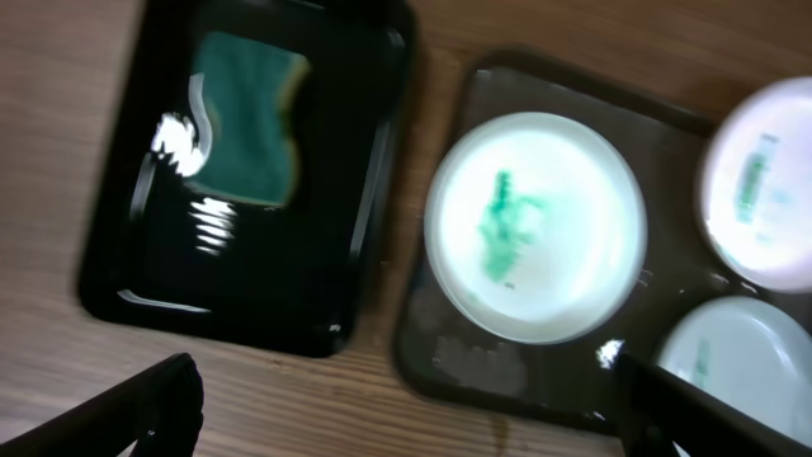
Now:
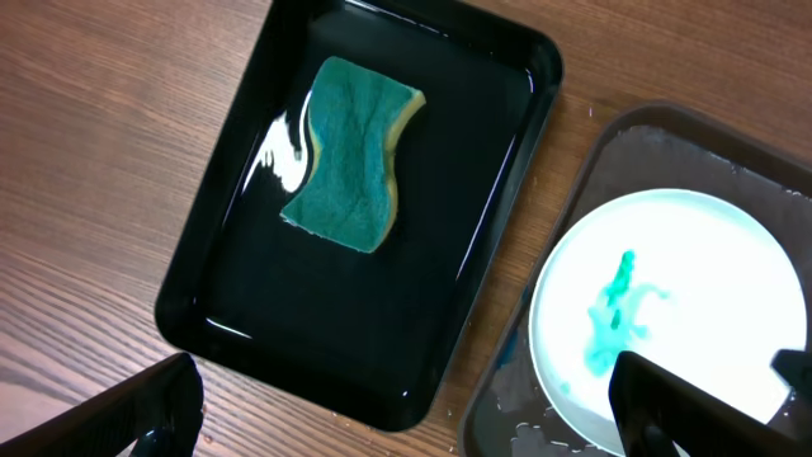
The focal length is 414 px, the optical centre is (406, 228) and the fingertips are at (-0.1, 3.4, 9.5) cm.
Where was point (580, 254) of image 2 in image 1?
[464, 181]
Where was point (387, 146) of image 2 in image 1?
[277, 108]
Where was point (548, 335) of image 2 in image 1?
[449, 256]
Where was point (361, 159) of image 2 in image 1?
[253, 122]
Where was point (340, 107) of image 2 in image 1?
[227, 77]
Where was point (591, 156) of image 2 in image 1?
[458, 98]
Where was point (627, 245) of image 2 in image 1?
[501, 166]
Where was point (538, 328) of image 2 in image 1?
[440, 251]
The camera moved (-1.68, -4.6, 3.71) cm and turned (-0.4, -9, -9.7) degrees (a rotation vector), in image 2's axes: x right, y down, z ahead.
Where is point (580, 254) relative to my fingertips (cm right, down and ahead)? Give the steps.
Same point in image 1: (464, 181)
Lens distortion: small
Corrected for the turn = (464, 181) rotated by (0.4, 9, 9.7) degrees = (540, 193)
Shift in y = 193 - 254 = -61 px
Pixels from centre = 193 - 228 = -35 px
Depth = (focal length * move down - pixels from centre * move ahead) / shift = (414 * (-4.6) - (-35) * 3.71) / (-61) = (-1904.4 - (-129.85)) / (-61) = -1774.55 / (-61) = 29.1 cm
Right of the camera = (x - centre x) * depth / focal length = (580 - 406) * 29.1 / 414 = 12.2 cm
Down from the camera = (y - centre y) * depth / focal length = (254 - 228) * 29.1 / 414 = 1.8 cm
From the fingertips = (right, down, depth) - fingertips = (12.2, 1.8, 29.1) - (-0.1, 3.4, 9.5) = (12.3, -1.6, 19.6) cm
Between the fingers? no
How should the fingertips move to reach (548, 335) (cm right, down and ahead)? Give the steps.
Same point in image 1: (449, 256)
Lens distortion: small
Corrected for the turn = (449, 256) rotated by (0.4, 9, 9.7) degrees = (511, 266)
Shift in y = 266 - 335 = -69 px
Pixels from centre = 266 - 228 = 38 px
Depth = (focal length * move down - pixels from centre * move ahead) / shift = (414 * (-4.6) - 38 * 3.71) / (-69) = (-1904.4 - 140.98) / (-69) = -2045.38 / (-69) = 29.6 cm
Right of the camera = (x - centre x) * depth / focal length = (548 - 406) * 29.6 / 414 = 10.2 cm
Down from the camera = (y - centre y) * depth / focal length = (335 - 228) * 29.6 / 414 = 7.7 cm
From the fingertips = (right, down, depth) - fingertips = (10.2, 7.7, 29.6) - (-0.1, 3.4, 9.5) = (10.3, 4.3, 20.1) cm
Between the fingers? no
